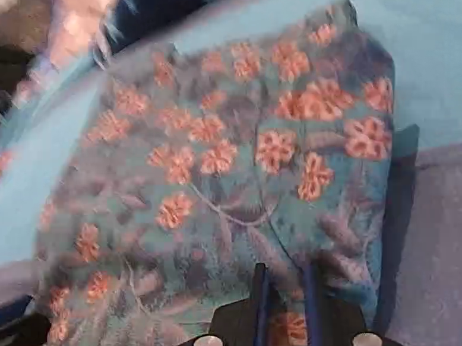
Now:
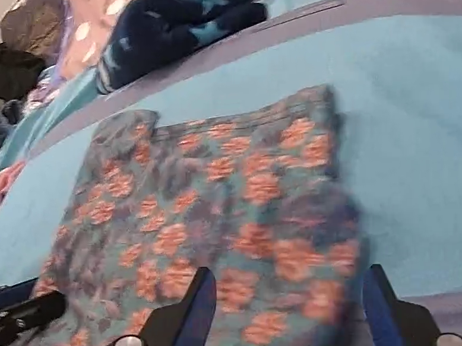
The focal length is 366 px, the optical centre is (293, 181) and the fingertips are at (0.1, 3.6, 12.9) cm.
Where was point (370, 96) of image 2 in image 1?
[383, 13]
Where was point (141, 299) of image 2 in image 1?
[173, 185]
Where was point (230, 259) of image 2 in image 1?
[269, 124]
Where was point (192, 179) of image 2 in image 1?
[217, 82]
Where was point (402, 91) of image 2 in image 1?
[412, 9]
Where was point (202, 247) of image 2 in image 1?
[244, 126]
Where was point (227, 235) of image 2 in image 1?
[266, 109]
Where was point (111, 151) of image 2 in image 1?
[124, 81]
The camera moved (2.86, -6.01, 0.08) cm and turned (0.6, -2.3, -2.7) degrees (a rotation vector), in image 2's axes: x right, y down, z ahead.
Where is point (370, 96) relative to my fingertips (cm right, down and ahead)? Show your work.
Match in image 1: (383, 13)
Lens distortion: too large to triangulate
Depth ≈ 23.8 cm
Right of the camera ≈ 5.2 cm
Down from the camera ≈ -5.7 cm
From the fingertips = (right, down, depth) - fingertips = (5.2, -5.7, 23.8) - (0.1, 3.6, 12.9) = (5.1, -9.3, 10.9) cm
Is that point where the fingertips would close? no
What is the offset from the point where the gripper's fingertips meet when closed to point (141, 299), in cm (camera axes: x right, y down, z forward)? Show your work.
Match in image 1: (173, 185)
Lens distortion: too large to triangulate
Depth ≈ 18.0 cm
Right of the camera ≈ -8.3 cm
Down from the camera ≈ 6.5 cm
From the fingertips = (right, down, depth) - fingertips = (-8.3, 6.5, 18.0) - (0.1, 3.6, 12.9) = (-8.4, 2.9, 5.1) cm
Is that point where the fingertips would close? no
